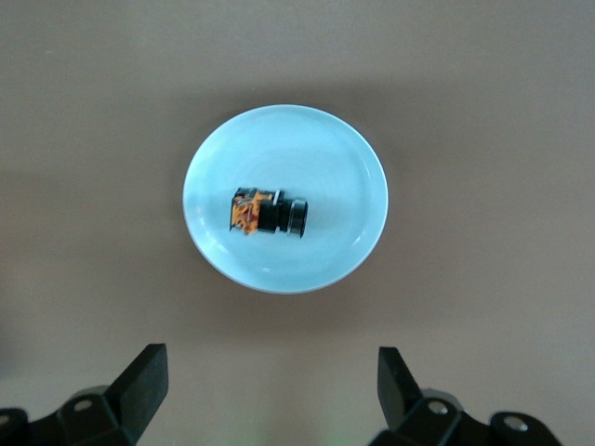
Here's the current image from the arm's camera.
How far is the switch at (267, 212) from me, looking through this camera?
Roughly 31.5 cm
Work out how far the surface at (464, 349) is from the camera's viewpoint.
Roughly 42.9 cm
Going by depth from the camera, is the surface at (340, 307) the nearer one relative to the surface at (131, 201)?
No
